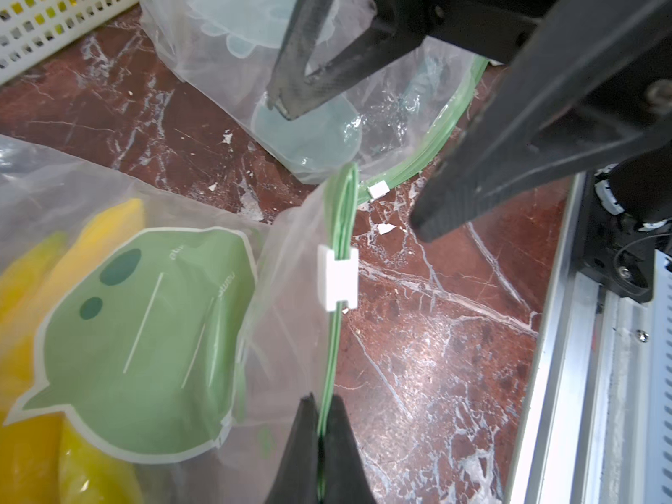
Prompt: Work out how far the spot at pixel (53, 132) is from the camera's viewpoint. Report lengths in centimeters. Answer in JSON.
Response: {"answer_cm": 22.0}

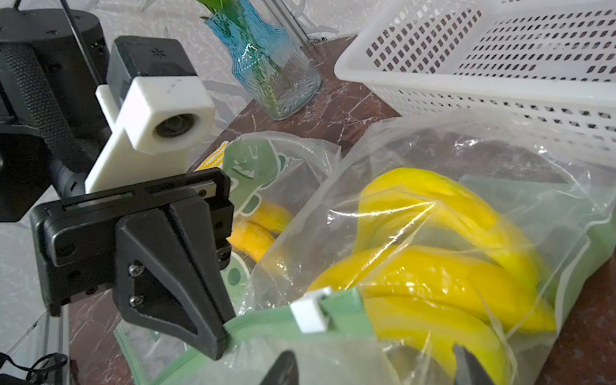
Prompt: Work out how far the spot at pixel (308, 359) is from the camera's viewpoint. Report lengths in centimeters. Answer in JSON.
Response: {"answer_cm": 15.2}

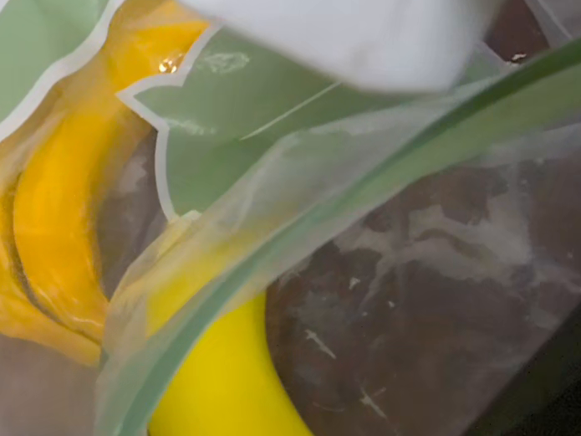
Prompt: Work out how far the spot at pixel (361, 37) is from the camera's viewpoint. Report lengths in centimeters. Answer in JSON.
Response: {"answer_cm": 5.8}

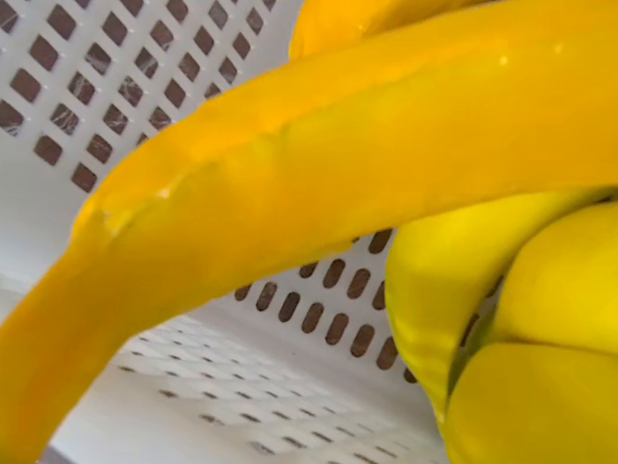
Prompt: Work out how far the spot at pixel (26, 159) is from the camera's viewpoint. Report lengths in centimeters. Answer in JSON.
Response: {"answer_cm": 18.1}

